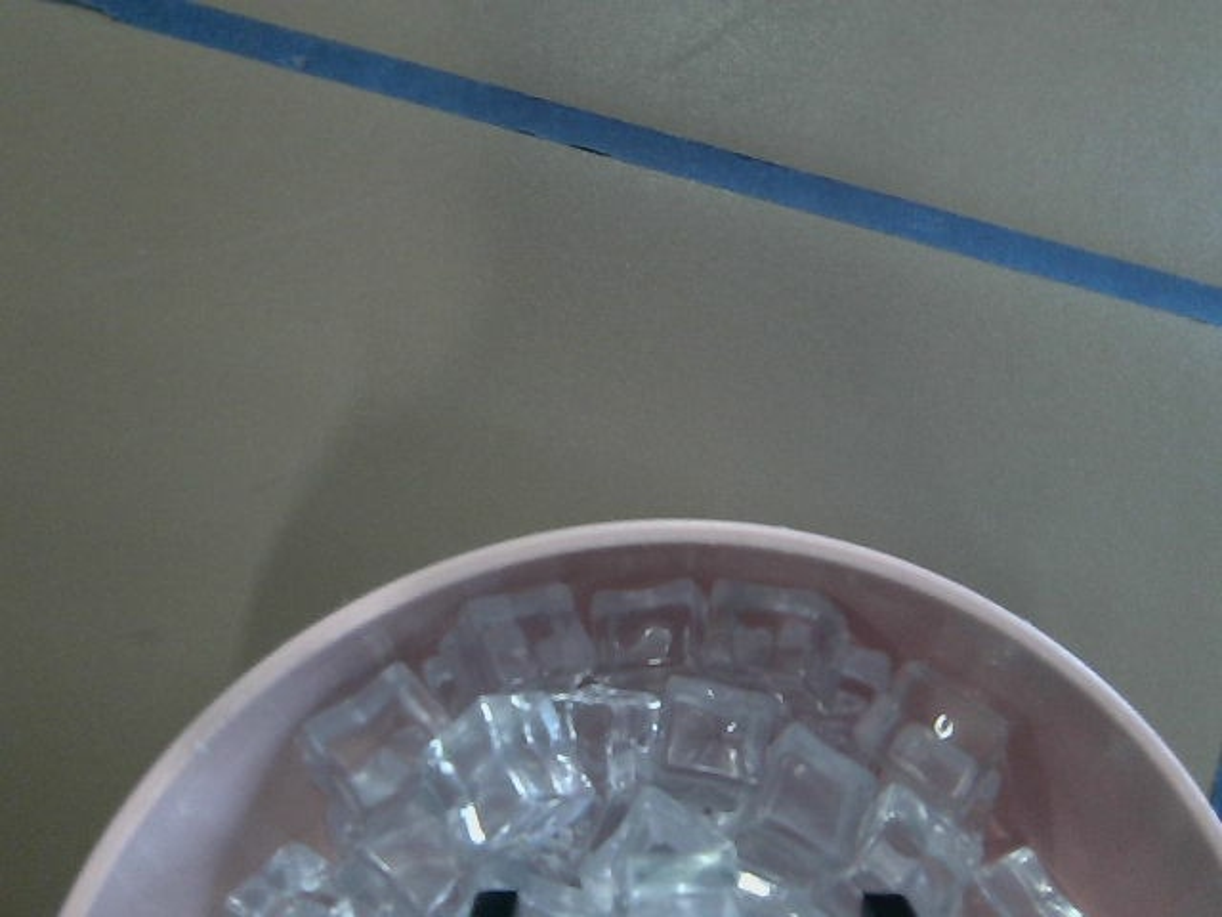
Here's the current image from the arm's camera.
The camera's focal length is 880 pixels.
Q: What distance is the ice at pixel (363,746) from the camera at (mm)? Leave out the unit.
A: 179
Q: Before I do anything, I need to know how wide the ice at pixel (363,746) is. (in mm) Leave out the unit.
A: 29
